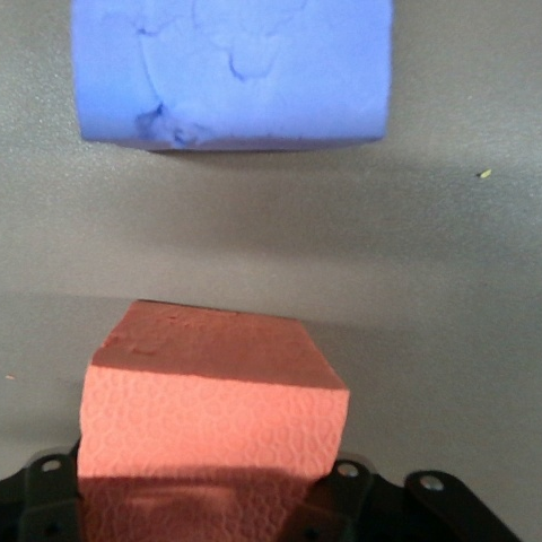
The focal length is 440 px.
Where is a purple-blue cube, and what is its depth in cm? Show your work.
Position in the image: (232, 68)
Opposite edges: (72, 76), (391, 76)
Size in pixels = 391 - 72 = 319 px
Actual size ≈ 6.1 cm
Distance = focal length × actual size / size in pixels = 440 × 6.1 / 319 = 8.4 cm
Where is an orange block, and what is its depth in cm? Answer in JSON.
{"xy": [212, 419], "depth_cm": 10.4}
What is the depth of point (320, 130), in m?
0.086
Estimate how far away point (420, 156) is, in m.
0.143
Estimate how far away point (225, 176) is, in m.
0.146
